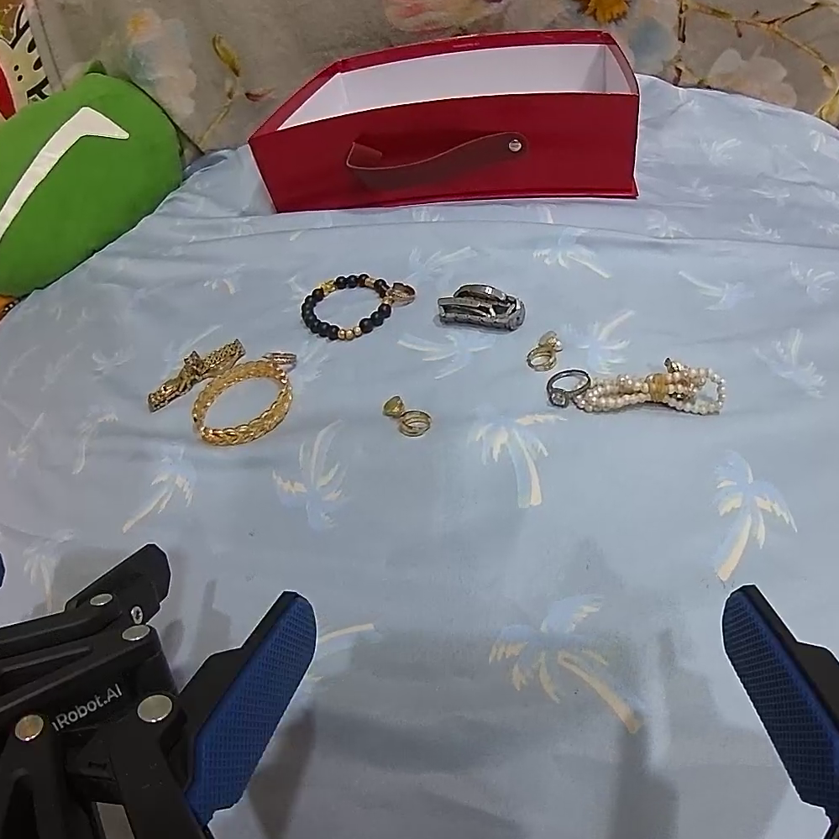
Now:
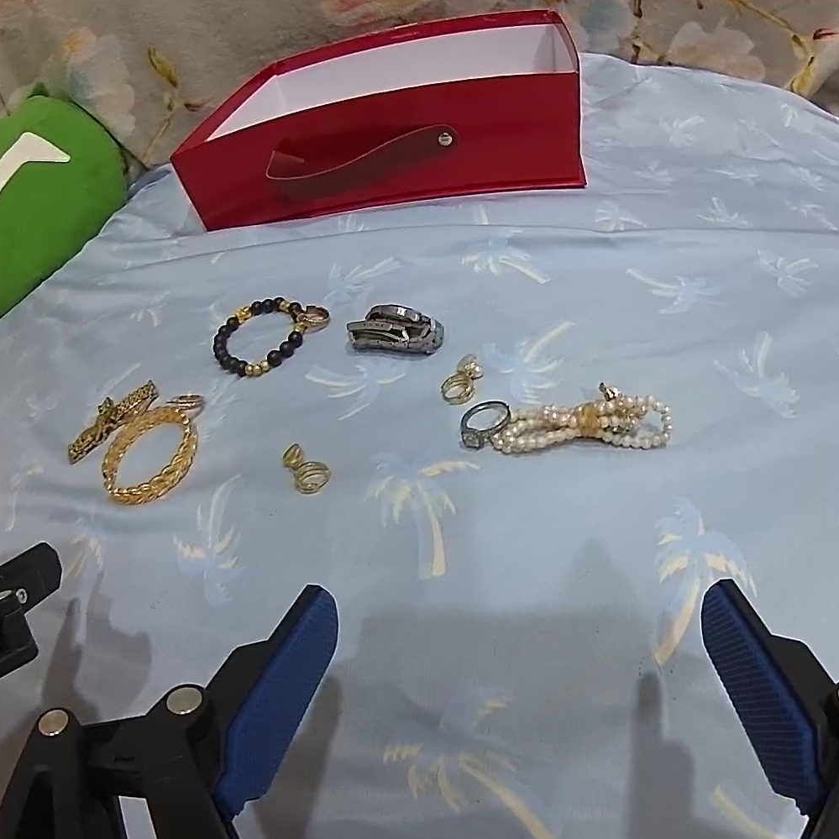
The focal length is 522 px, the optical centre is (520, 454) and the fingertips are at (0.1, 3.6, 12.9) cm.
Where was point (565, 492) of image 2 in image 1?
[639, 444]
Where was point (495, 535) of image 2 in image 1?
[582, 474]
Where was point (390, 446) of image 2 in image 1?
[485, 401]
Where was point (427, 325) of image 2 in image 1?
[512, 304]
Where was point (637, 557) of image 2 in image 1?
[700, 496]
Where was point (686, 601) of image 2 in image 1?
[741, 534]
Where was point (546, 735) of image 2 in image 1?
[633, 635]
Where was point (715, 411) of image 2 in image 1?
[759, 388]
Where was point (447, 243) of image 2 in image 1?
[519, 237]
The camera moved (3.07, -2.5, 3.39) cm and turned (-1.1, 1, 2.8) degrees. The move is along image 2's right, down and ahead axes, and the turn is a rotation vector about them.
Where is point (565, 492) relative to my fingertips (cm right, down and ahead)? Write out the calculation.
Match in image 1: (639, 444)
Lens distortion: small
Corrected for the turn = (639, 444) rotated by (1.1, -1, -2.8) degrees = (629, 428)
Shift in x = 629 − 565 = 64 px
Pixels from centre = 629 − 520 = 109 px
Depth = (focal length × move right − pixels from centre × move ahead) ÷ shift = (522 × 3.07 − 109 × 3.39) ÷ 64 = (1602.54 − 369.51) ÷ 64 = 1233.03 ÷ 64 = 19.3 cm
Right of the camera = (x − centre x) × depth ÷ focal length = (565 − 520) × 19.3 ÷ 522 = 1.7 cm
Down from the camera = (y − centre y) × depth ÷ focal length = (492 − 454) × 19.3 ÷ 522 = 1.4 cm
From the fingertips = (right, down, depth) − fingertips = (1.7, 1.4, 19.3) − (0.1, 3.6, 12.9) = (1.6, -2.2, 6.4) cm
Between the fingers? no
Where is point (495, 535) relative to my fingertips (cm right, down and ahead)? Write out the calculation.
Match in image 1: (582, 474)
Lens distortion: small
Corrected for the turn = (582, 474) rotated by (1.1, -1, -2.8) degrees = (573, 461)
Shift in x = 573 − 495 = 78 px
Pixels from centre = 573 − 520 = 53 px
Depth = (focal length × move right − pixels from centre × move ahead) ÷ shift = (522 × 3.07 − 53 × 3.39) ÷ 78 = (1602.54 − 179.67) ÷ 78 = 1422.87 ÷ 78 = 18.2 cm
Right of the camera = (x − centre x) × depth ÷ focal length = (495 − 520) × 18.2 ÷ 522 = -0.9 cm
Down from the camera = (y − centre y) × depth ÷ focal length = (535 − 454) × 18.2 ÷ 522 = 2.8 cm
From the fingertips = (right, down, depth) − fingertips = (-0.9, 2.8, 18.2) − (0.1, 3.6, 12.9) = (-1.0, -0.8, 5.3) cm
Between the fingers? no
